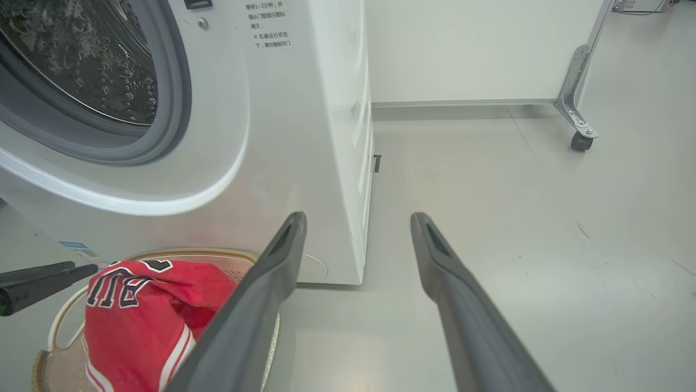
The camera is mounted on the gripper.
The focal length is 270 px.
Does the steel drum at (81, 59) sit beyond the 200 millimeters mark from the camera?
(a) Yes
(b) No
a
How much distance separates the camera from pixel (412, 197)?
(a) 2807 millimeters
(b) 1349 millimeters
(c) 648 millimeters
c
What's the range from the camera to the castor at (582, 144)?
(a) 1342 millimeters
(b) 686 millimeters
(c) 2624 millimeters
b
When you look at this photo, can you tell me which of the two, pixel (335, 165) or pixel (413, 306), is positioned farther away from the camera that took it?
(a) pixel (413, 306)
(b) pixel (335, 165)
a
quick check: pixel (345, 242) or pixel (350, 271) closer to cam?
(a) pixel (345, 242)
(b) pixel (350, 271)
a
Please tell me the depth of pixel (399, 363) as seen from the camera.
(a) 581 millimeters
(b) 398 millimeters
b
need distance the castor at (582, 144) to the steel drum at (81, 59)
(a) 2498 millimeters
(b) 1113 millimeters
(c) 3741 millimeters
(d) 1667 millimeters
b
What's the camera's distance to pixel (98, 312)?
(a) 283 millimeters
(b) 556 millimeters
a
